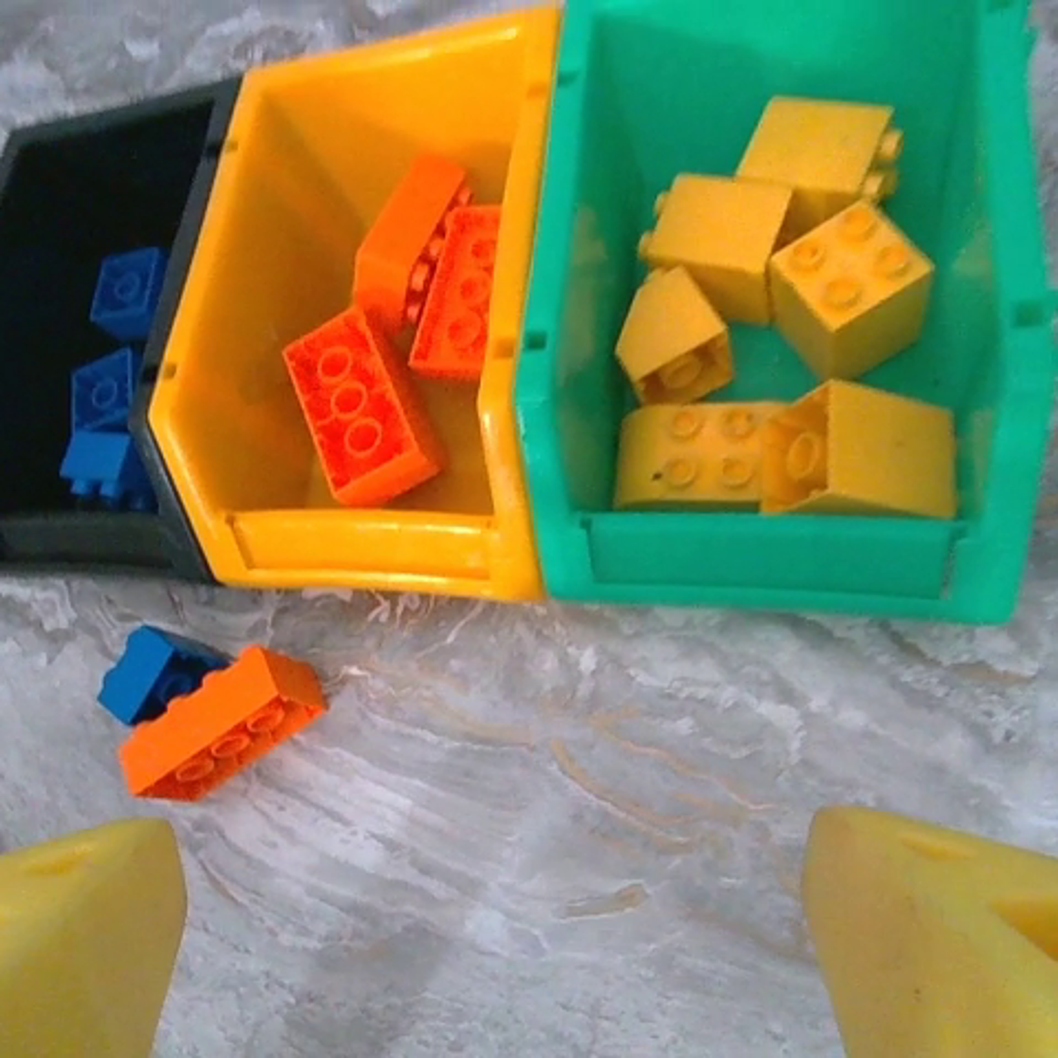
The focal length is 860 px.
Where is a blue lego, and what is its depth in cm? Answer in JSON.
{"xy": [164, 666], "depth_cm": 29.8}
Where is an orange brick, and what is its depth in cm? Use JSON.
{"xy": [247, 706], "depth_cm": 28.0}
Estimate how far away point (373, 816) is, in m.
0.286
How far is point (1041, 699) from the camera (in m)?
0.227
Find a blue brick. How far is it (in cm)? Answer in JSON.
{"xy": [100, 391], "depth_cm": 36.5}
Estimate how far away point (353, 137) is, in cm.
32.0
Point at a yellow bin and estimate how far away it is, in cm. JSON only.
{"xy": [331, 131], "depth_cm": 31.8}
